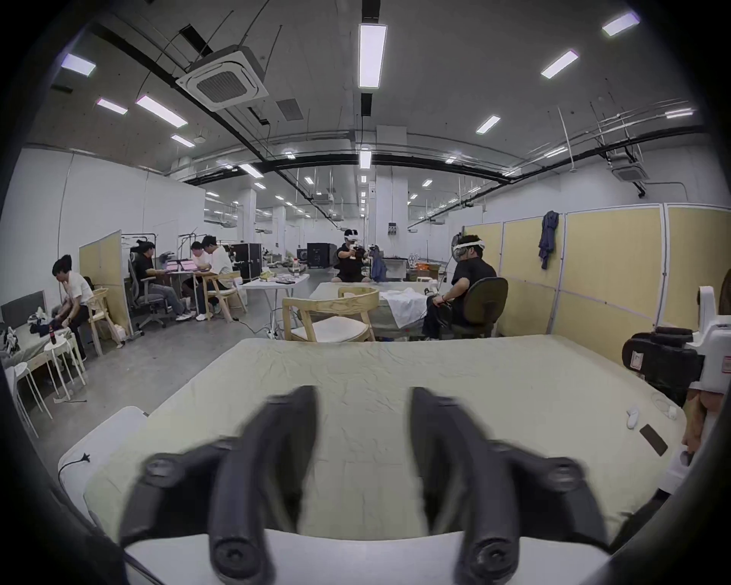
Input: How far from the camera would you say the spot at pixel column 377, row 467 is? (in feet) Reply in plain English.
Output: Roughly 1.3 ft from the viewpoint.
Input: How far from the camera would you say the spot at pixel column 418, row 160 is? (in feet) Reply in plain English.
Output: Roughly 18.0 ft from the viewpoint.
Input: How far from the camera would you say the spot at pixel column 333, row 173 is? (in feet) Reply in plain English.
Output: Roughly 24.3 ft from the viewpoint.
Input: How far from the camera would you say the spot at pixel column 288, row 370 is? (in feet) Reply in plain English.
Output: Roughly 2.6 ft from the viewpoint.
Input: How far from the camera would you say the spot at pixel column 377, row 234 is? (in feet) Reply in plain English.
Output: Roughly 21.3 ft from the viewpoint.
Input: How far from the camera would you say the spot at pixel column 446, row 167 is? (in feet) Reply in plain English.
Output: Roughly 18.3 ft from the viewpoint.
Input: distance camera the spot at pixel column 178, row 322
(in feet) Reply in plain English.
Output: 8.1 ft, roughly.
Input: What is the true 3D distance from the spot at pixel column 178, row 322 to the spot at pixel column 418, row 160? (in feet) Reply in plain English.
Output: 22.5 ft or so.
